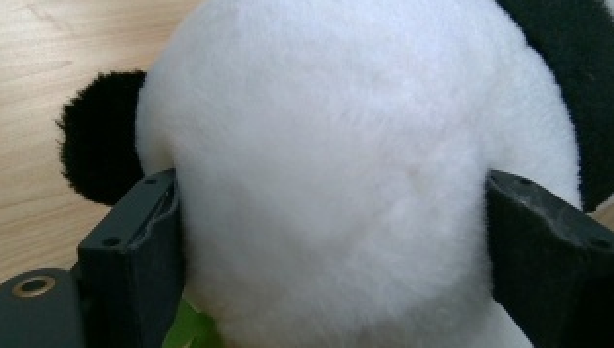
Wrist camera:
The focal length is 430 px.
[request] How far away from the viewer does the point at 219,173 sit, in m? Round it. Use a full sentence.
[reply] From the viewpoint of this photo, the point at 219,173 is 0.09 m away.
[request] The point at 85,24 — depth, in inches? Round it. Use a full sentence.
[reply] The point at 85,24 has a depth from the camera of 9 in.
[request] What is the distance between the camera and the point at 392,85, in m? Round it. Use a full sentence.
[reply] The z-distance from the camera to the point at 392,85 is 0.09 m.
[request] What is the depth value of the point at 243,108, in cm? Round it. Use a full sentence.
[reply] The point at 243,108 appears at a camera distance of 9 cm.
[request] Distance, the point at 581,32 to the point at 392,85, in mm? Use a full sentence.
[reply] The segment joining the point at 581,32 and the point at 392,85 has a length of 73 mm.
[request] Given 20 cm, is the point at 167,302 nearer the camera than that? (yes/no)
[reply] yes
